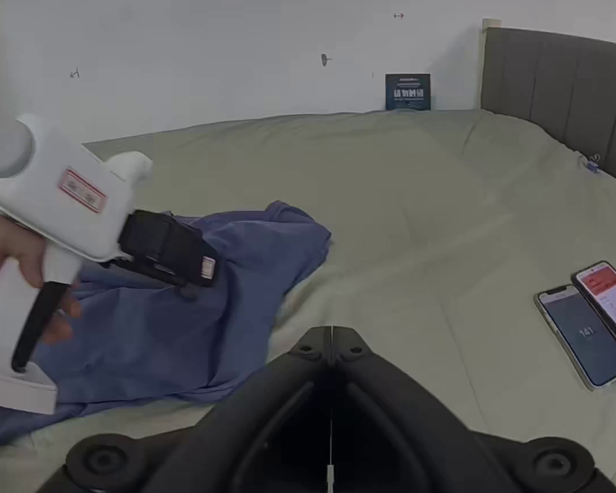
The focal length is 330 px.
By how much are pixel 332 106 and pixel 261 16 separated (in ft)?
1.381

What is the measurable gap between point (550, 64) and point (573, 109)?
0.161 m

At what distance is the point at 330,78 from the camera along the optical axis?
105.6 centimetres

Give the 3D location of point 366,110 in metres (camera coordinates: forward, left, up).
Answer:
(1.139, -0.219, 0.509)

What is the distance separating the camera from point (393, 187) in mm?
577

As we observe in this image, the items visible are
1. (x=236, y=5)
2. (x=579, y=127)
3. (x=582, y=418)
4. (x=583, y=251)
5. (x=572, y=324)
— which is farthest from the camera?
(x=236, y=5)

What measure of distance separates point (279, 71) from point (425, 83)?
55.8 cm

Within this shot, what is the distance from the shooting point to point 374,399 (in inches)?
2.88

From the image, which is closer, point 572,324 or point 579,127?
point 572,324

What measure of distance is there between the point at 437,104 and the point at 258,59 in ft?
2.340

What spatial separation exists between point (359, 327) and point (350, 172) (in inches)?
15.00

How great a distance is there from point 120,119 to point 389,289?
122.9 centimetres

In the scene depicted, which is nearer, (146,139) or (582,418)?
(582,418)

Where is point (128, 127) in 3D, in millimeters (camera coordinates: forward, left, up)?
(1119, 728, 441)

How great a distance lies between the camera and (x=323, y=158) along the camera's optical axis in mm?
715

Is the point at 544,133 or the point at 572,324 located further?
the point at 544,133

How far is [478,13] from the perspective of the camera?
899 millimetres

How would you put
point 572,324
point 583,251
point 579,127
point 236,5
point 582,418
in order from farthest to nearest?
point 236,5 > point 579,127 > point 583,251 > point 572,324 > point 582,418

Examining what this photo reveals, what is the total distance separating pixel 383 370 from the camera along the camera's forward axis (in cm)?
8.2

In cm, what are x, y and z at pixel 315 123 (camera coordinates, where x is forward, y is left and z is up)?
(95.6, -1.9, 37.6)

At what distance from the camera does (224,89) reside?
106.0 cm

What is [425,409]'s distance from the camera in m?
0.066

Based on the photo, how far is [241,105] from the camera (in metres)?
1.102
